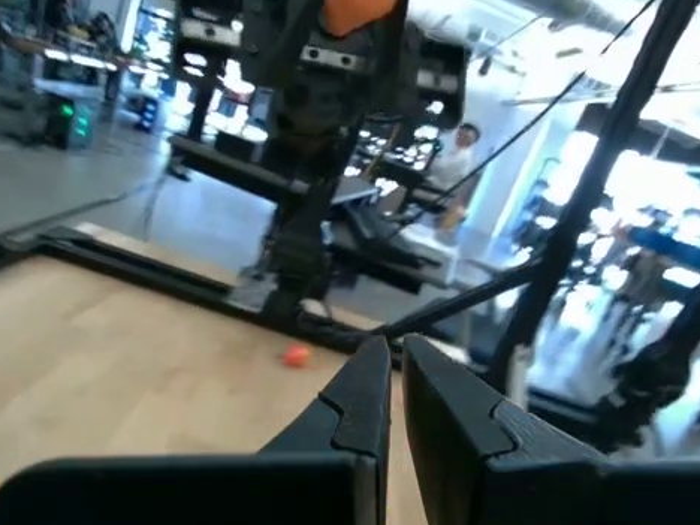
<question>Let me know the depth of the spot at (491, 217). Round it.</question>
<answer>approx. 518 cm</answer>
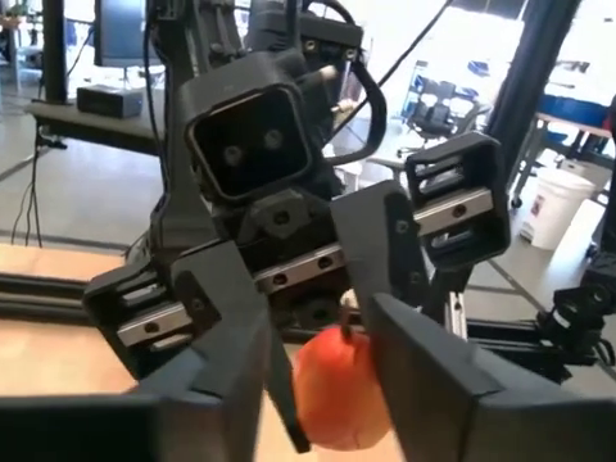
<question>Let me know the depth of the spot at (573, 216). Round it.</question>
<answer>approx. 350 cm</answer>
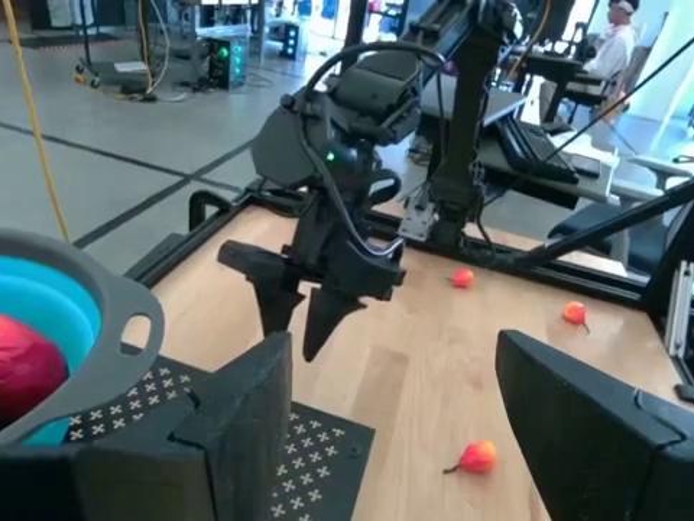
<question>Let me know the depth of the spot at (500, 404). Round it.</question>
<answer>approx. 54 cm</answer>
